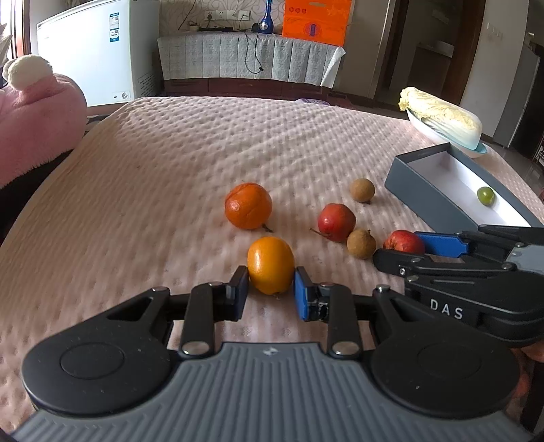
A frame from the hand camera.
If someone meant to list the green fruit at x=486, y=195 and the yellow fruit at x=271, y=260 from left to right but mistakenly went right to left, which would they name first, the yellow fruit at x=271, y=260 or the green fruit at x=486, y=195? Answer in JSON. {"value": "the green fruit"}
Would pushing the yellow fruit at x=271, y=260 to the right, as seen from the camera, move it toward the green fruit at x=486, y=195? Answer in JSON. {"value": "yes"}
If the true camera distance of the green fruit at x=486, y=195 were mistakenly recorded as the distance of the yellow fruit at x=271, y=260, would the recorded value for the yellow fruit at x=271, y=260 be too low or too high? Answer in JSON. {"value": "too high"}
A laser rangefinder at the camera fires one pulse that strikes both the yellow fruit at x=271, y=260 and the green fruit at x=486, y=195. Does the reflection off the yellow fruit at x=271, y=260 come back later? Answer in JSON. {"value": "no"}
